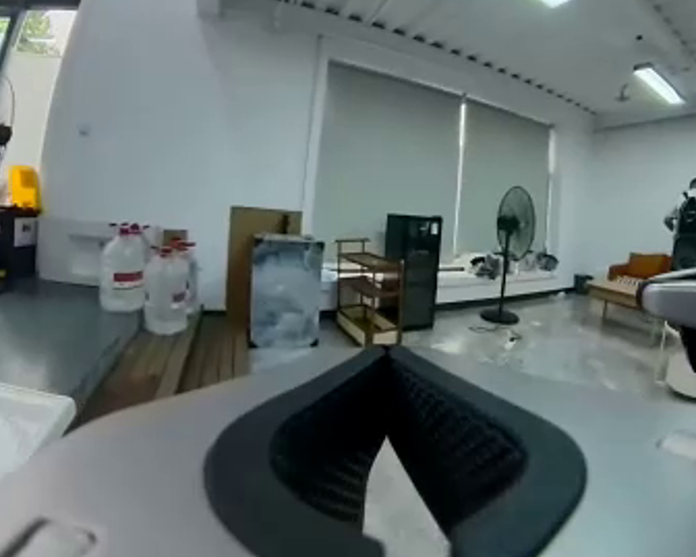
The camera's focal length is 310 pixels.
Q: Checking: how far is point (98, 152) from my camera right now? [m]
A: 2.08 m
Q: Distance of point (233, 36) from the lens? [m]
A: 2.12 m
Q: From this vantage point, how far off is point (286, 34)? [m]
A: 2.25 m
